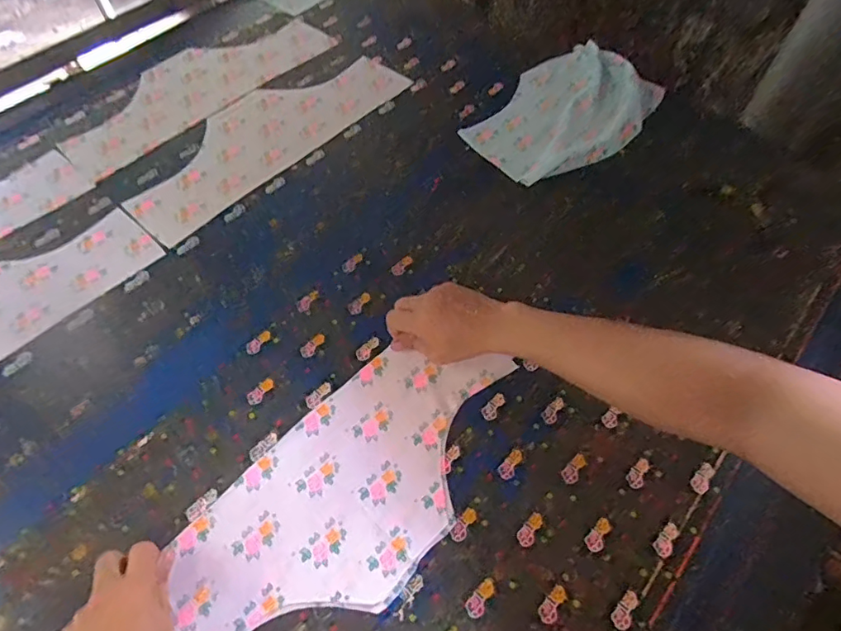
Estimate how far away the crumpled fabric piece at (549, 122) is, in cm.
80.6
